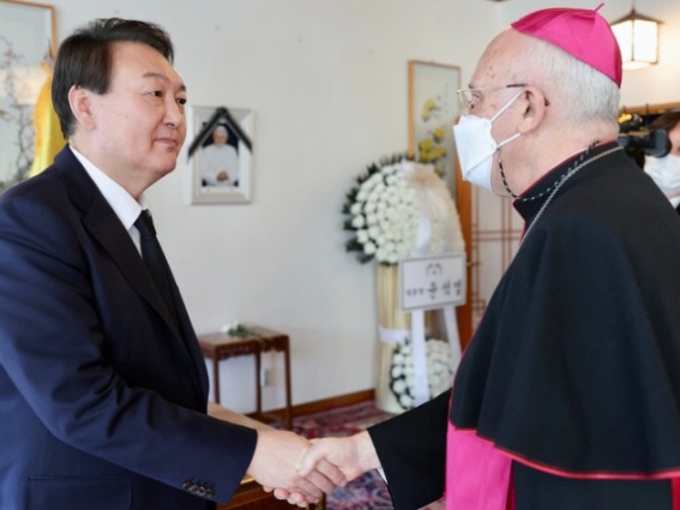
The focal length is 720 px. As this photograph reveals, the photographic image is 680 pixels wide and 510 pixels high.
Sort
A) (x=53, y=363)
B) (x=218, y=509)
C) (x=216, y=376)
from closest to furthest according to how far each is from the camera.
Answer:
(x=53, y=363)
(x=218, y=509)
(x=216, y=376)

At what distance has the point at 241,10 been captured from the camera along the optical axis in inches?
177

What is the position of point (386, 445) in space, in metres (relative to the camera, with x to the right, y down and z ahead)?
(0.10, 0.43, 1.62)

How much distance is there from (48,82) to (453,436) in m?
2.61

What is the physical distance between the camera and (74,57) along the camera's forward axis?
4.83 ft

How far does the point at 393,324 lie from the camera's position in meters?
5.00

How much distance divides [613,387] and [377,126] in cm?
431

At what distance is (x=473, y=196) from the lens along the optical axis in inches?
233

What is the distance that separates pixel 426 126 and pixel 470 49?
2.71 feet

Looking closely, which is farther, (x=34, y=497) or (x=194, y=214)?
(x=194, y=214)

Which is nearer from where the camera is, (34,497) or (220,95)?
(34,497)

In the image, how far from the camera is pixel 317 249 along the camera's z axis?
4.97m

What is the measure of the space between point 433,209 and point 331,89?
3.53 ft

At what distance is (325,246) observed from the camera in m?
5.01

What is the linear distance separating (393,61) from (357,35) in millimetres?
371

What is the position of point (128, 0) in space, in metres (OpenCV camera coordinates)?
(-1.19, -1.43, 4.06)

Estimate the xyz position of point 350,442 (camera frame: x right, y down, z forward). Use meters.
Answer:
(0.02, 0.43, 1.68)

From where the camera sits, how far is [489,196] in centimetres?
609

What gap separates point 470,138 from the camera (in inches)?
56.6

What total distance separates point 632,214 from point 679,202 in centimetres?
249

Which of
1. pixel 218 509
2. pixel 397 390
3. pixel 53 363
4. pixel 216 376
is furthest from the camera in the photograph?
pixel 397 390

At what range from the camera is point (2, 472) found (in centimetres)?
128

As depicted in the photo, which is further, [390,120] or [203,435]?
[390,120]
